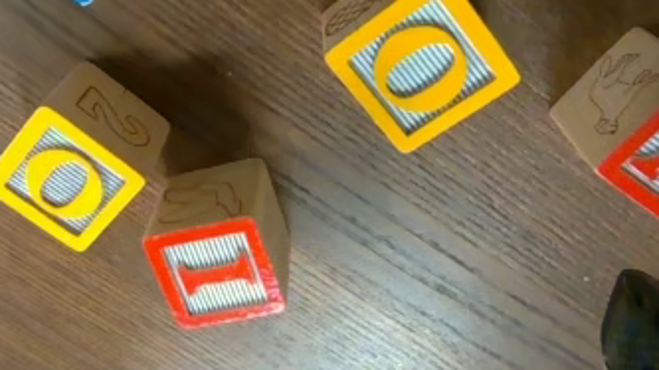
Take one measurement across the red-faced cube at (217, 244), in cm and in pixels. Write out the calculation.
Real span ≈ 3.9 cm
Endpoints: (201, 171), (233, 318)
Span in pixels = √((233 - 201)² + (318 - 171)²) = 150 px
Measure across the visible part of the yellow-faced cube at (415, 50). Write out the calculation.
Real span ≈ 2.9 cm
Endpoints: (354, 97), (472, 9)
Span in pixels = √((472 - 354)² + (97 - 9)²) = 147 px
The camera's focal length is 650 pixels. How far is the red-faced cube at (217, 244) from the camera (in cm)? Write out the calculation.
Depth = focal length · real span / span in pixels = 650 · 3.9 / 150 = 16.9 cm
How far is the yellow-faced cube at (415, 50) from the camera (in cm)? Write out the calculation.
Depth = focal length · real span / span in pixels = 650 · 2.9 / 147 = 12.8 cm
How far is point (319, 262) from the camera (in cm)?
19.2
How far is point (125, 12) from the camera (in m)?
0.17
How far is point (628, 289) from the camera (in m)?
0.09
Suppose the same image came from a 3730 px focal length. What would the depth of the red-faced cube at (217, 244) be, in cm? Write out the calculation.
Depth = focal length · real span / span in pixels = 3730 · 3.9 / 150 = 97.0 cm
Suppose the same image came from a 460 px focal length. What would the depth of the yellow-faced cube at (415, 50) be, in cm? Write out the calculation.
Depth = focal length · real span / span in pixels = 460 · 2.9 / 147 = 9.1 cm
